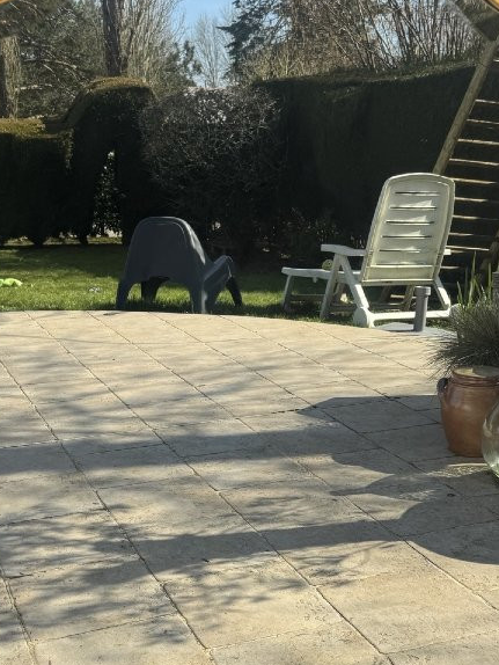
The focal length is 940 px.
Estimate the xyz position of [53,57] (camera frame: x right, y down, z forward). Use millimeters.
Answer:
(-276, -386, 1358)

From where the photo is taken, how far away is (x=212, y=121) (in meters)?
1.52

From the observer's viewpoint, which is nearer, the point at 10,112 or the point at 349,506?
the point at 10,112

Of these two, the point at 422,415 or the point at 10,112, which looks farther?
the point at 422,415

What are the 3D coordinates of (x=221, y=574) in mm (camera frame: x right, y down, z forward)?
(-53, 464, 1785)

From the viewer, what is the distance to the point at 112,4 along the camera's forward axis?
1376mm

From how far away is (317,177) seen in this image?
1.63 metres

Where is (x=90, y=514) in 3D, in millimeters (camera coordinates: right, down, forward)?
(-288, 331, 1692)

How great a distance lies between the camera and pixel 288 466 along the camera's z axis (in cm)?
180

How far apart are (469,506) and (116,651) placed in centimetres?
75

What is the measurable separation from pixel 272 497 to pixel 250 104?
0.72 metres

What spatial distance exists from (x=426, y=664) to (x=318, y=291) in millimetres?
817

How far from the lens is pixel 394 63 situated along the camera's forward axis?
1571 millimetres

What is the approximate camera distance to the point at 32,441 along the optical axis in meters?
1.64

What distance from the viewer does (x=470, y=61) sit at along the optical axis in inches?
62.8

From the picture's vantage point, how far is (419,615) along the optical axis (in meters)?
1.87

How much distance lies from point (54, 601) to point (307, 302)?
71cm

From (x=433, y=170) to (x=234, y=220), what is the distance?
0.36m

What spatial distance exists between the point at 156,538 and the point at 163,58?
0.84 metres

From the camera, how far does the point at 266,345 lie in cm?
173

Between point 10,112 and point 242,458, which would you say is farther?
point 242,458
